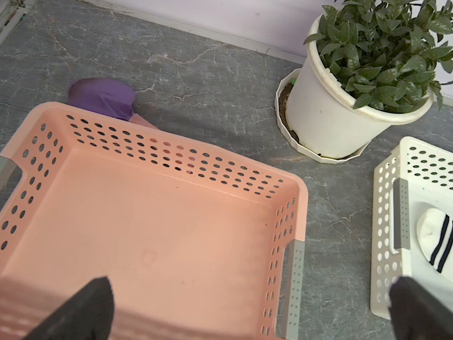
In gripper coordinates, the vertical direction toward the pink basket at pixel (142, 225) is down.
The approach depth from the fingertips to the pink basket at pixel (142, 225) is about 192 mm.
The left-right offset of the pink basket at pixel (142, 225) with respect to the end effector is 121 mm left.
